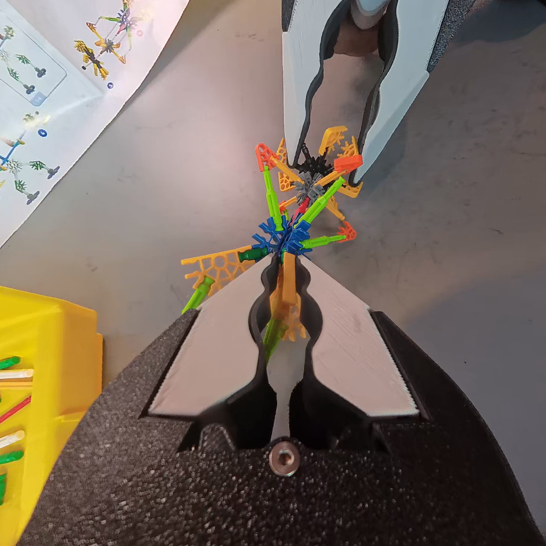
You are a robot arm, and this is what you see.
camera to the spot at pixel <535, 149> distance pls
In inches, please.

about 7.1 inches

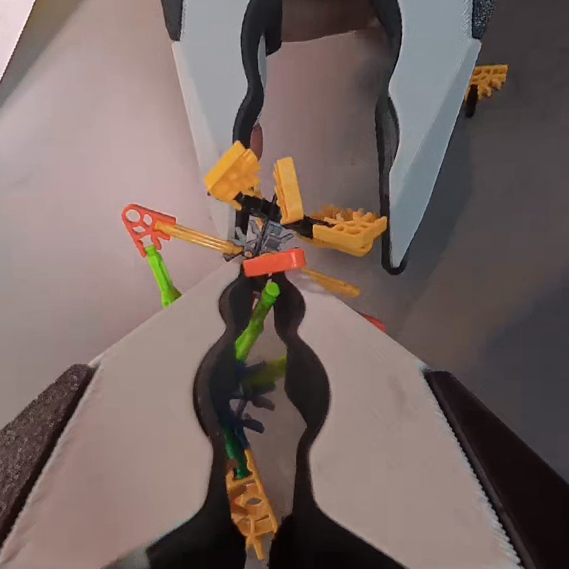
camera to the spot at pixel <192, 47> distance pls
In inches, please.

about 6.3 inches

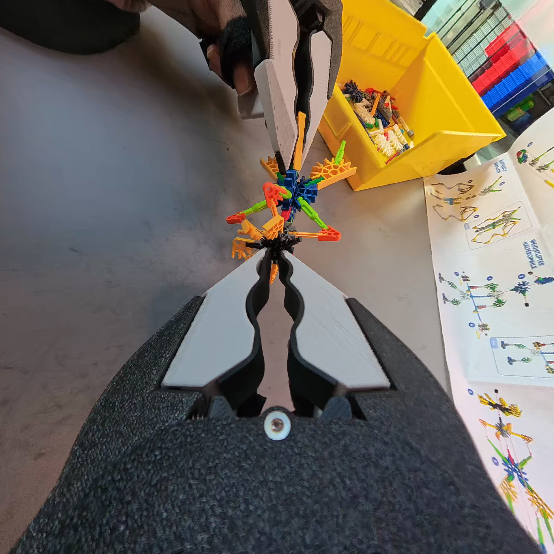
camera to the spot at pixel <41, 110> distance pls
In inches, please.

about 6.1 inches

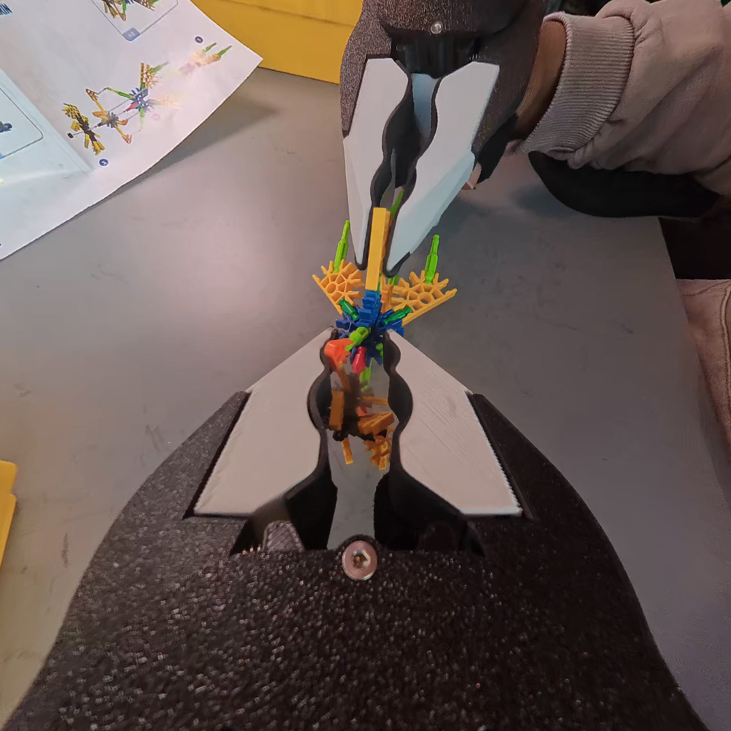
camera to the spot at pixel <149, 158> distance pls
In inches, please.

about 10.5 inches

